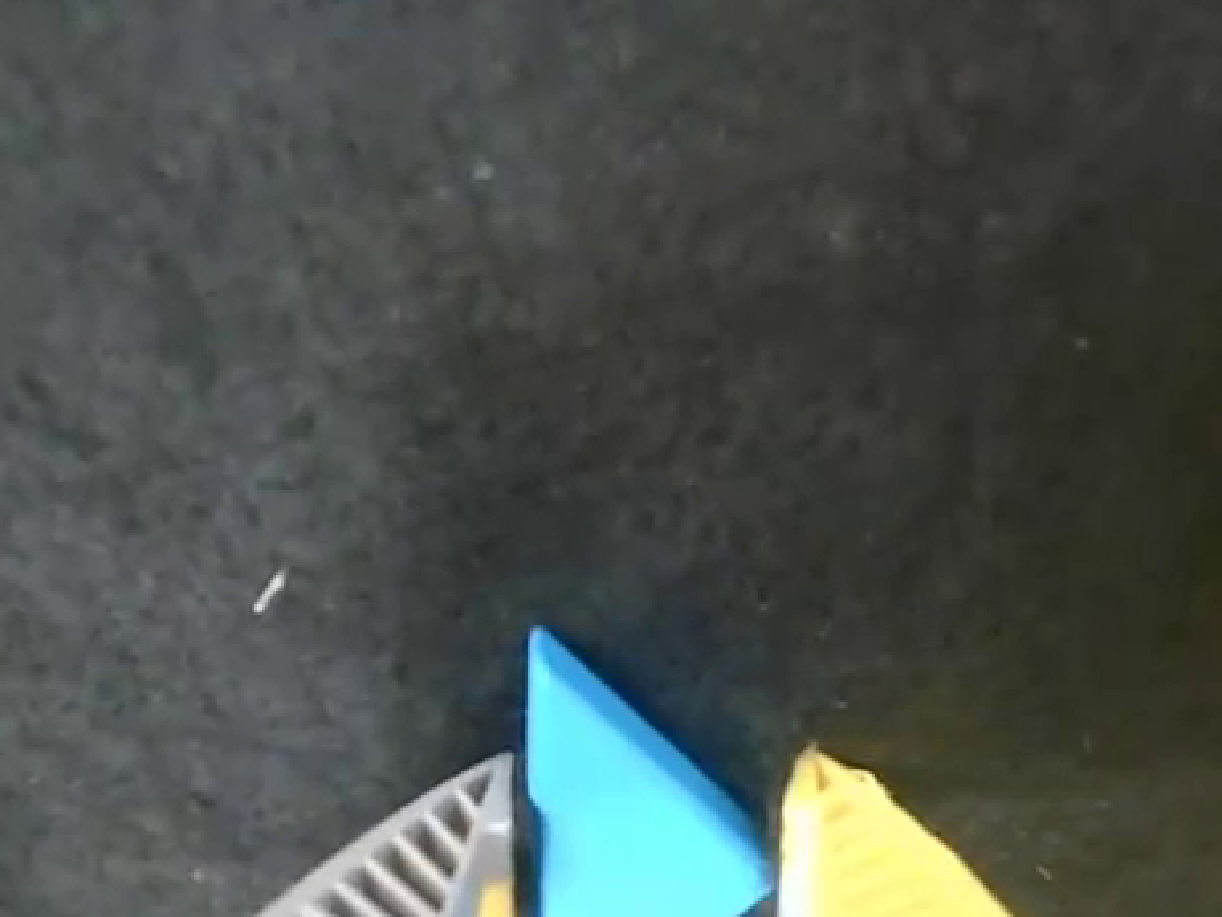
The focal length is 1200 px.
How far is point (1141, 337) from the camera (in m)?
0.094
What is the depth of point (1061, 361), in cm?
9.4
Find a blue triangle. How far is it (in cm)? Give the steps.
Location: (648, 852)
Edge pixels: (542, 845), (757, 850)
Size in pixels = √((757 - 542)² + (850 - 845)²) = 215 px
Real size ≈ 1.9 cm
Distance from the camera = focal length × real size / size in pixels = 1200 × 1.9 / 215 = 10.6 cm
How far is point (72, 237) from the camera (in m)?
0.090
